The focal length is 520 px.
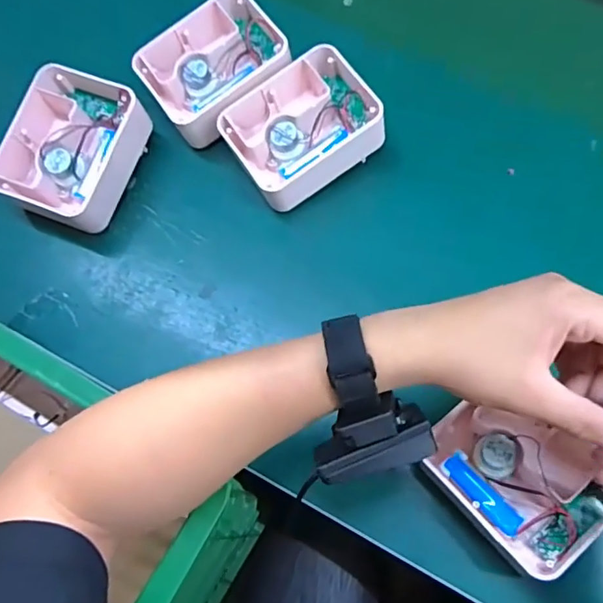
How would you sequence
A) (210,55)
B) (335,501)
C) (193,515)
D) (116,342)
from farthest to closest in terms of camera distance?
(210,55) → (116,342) → (335,501) → (193,515)

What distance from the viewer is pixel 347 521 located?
0.384 m

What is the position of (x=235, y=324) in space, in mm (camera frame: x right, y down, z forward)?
(-56, 22, 460)

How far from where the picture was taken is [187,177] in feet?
1.738

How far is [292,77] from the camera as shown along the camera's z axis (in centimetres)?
51.1

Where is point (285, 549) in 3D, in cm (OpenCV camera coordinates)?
(-1.7, 26.9, 53.5)

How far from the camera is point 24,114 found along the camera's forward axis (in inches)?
20.15

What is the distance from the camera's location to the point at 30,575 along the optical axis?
24.3 cm

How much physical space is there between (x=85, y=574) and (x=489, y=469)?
26.7cm

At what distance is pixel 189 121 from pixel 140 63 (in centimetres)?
7.9

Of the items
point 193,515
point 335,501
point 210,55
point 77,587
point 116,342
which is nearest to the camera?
point 77,587

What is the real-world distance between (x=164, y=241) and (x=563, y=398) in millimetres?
373

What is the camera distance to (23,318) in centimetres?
48.4

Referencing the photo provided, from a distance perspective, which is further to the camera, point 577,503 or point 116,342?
point 116,342

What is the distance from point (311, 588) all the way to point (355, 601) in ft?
0.184

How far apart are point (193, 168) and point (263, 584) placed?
429mm

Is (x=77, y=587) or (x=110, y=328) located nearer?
(x=77, y=587)

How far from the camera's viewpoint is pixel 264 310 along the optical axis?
465mm

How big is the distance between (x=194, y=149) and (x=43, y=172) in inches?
5.32

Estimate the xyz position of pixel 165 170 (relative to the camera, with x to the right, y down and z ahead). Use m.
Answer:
(-0.129, -0.123, 0.532)

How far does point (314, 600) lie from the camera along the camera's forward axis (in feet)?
1.662

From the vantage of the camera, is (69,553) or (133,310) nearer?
(69,553)

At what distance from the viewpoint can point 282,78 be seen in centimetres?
50.6
